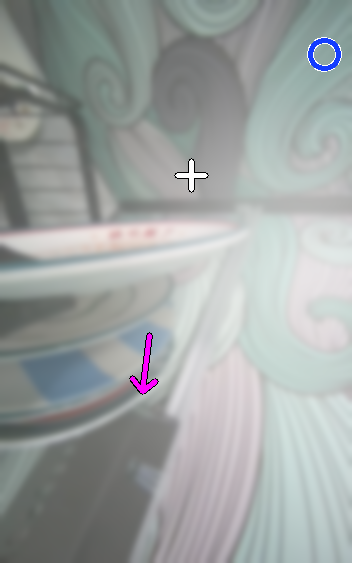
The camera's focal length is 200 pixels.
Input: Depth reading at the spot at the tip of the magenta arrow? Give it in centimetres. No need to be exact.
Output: 16 centimetres
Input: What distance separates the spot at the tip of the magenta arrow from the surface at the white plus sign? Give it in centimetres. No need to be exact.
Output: 52 centimetres
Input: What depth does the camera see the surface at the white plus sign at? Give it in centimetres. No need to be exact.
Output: 51 centimetres
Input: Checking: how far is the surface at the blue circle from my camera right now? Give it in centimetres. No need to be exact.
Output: 29 centimetres
